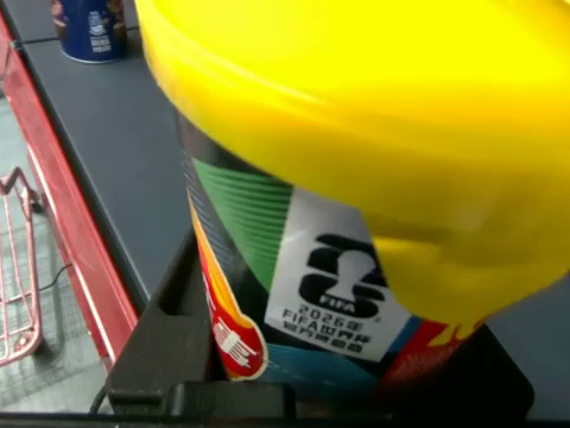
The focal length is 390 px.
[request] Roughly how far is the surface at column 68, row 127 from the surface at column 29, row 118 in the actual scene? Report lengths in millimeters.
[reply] 55 mm.
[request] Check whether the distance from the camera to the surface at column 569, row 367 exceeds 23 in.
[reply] No.
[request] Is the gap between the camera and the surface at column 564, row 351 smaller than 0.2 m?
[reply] No.
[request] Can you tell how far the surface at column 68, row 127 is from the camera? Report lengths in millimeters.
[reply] 314 mm.
